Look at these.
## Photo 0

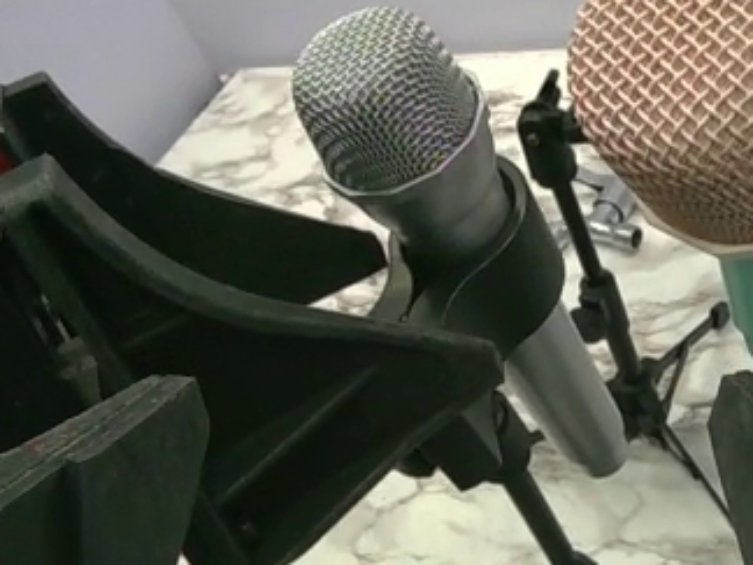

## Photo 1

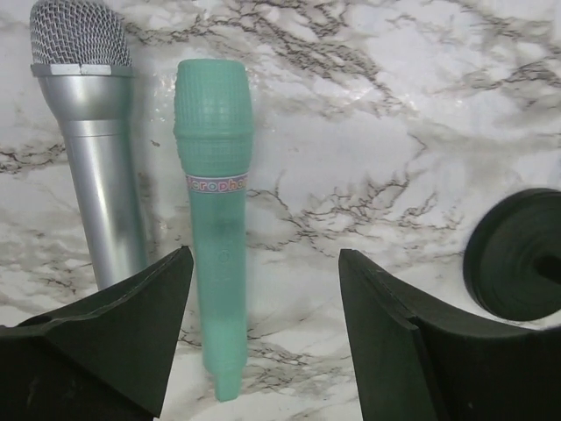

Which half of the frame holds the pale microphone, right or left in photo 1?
left

